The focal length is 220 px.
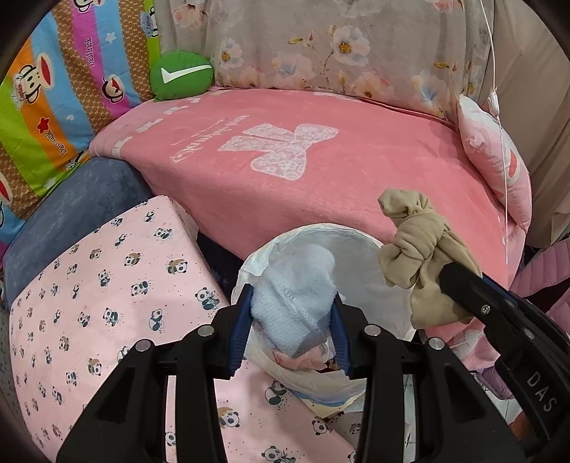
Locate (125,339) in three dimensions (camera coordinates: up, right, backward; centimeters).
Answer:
(-15.1, -23.5, -22.1)

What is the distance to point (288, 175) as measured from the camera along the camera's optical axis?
38.8cm

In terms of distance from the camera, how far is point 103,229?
356mm

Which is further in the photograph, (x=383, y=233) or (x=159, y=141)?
(x=159, y=141)

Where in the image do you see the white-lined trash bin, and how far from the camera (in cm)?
(359,245), 34.6 cm

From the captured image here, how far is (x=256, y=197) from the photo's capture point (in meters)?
0.387

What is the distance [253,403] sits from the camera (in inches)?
7.44

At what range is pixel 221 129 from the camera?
0.537 m

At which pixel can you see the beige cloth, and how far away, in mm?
[416,257], 112 mm

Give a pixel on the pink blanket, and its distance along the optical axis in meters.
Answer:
[320, 170], 0.404 meters

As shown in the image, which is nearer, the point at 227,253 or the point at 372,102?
the point at 227,253

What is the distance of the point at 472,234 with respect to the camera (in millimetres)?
307

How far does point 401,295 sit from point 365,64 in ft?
2.676

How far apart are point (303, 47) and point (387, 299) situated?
0.929 metres

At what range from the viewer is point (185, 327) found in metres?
0.247

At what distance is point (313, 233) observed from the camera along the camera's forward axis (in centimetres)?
34.9

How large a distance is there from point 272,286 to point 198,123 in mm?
672

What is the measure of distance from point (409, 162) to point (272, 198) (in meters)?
0.331

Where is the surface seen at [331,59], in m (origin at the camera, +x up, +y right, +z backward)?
(0.691, 0.163, -0.656)

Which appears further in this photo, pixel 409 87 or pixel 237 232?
pixel 409 87

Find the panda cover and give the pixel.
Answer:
(89, 285)
